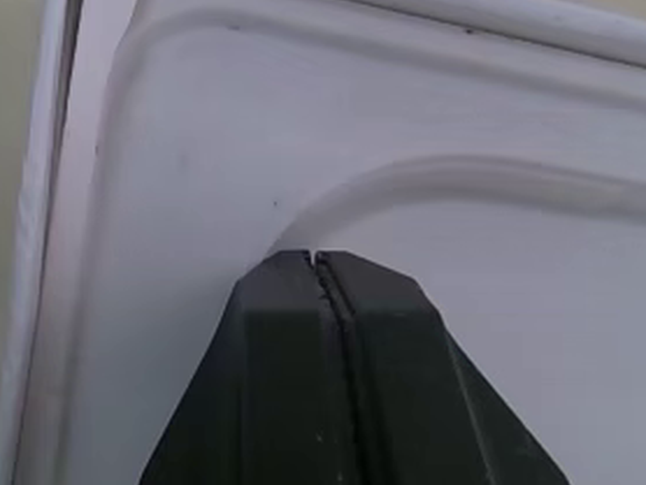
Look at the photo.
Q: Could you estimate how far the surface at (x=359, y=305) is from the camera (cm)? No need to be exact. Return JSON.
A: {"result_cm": 8}
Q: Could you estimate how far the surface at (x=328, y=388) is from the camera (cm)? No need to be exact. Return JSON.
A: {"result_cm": 7}
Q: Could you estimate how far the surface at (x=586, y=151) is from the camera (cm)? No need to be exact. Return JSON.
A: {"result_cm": 11}
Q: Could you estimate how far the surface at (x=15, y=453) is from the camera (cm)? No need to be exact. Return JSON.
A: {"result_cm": 9}
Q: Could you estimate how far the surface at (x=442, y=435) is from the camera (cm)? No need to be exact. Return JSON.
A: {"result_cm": 7}
